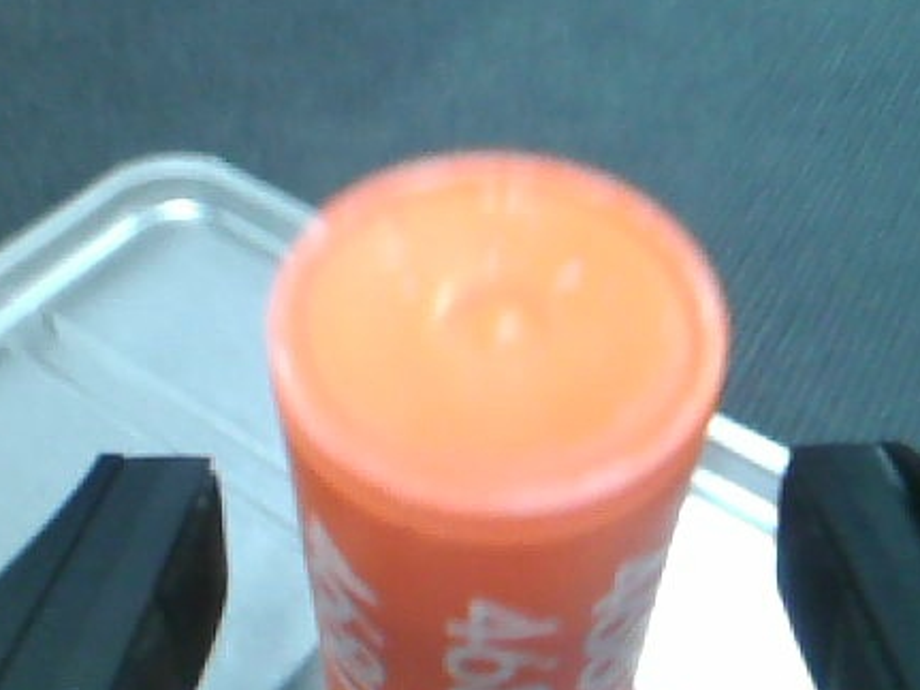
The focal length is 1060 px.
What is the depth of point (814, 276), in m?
0.220
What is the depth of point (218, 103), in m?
0.254
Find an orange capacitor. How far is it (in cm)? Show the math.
Pixel: (500, 330)
Edges: (293, 464), (694, 464)
Apparent size = 694 - 293 = 401 px
Physical size ≈ 3.6 cm
Distance from the camera = focal length × physical size / apparent size = 1060 × 3.6 / 401 = 9.5 cm
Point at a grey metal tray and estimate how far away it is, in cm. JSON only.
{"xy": [107, 334], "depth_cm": 20.0}
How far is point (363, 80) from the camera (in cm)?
26.3
